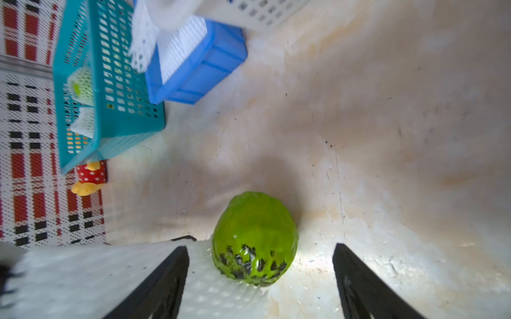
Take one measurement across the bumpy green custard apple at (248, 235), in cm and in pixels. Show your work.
Actual size: about 6.8 cm
Opposite edges: (217, 222), (294, 256)
Size in the image = sqrt((294 - 217)^2 + (256 - 222)^2) = 84 px
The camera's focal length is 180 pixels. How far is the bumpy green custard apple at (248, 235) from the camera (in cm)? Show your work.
Distance = focal length * actual size / size in the image = 180 * 6.8 / 84 = 14.6 cm
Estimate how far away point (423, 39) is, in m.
0.120
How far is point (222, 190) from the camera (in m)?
0.244
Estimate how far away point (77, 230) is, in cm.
58.6
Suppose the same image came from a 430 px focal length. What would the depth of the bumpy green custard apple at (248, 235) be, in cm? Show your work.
Distance = focal length * actual size / size in the image = 430 * 6.8 / 84 = 34.8 cm
